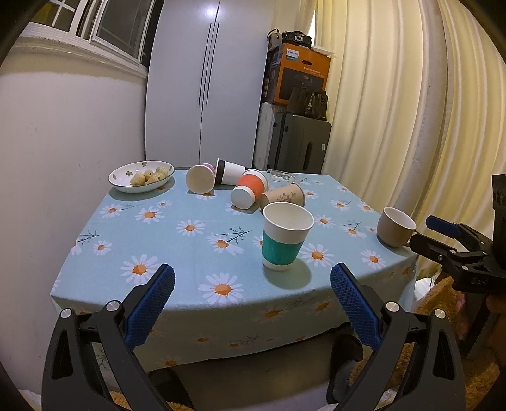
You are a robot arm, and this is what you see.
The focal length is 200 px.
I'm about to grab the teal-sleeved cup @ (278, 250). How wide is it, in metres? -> Probably around 0.061 metres.
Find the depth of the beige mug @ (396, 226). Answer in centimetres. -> Roughly 35.3 centimetres from the viewpoint.
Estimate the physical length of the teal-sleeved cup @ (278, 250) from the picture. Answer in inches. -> Roughly 4.2 inches at its longest.
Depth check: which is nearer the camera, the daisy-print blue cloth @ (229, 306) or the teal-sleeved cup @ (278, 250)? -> Going with the daisy-print blue cloth.
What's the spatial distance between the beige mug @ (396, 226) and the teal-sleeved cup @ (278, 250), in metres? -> approx 0.295 metres
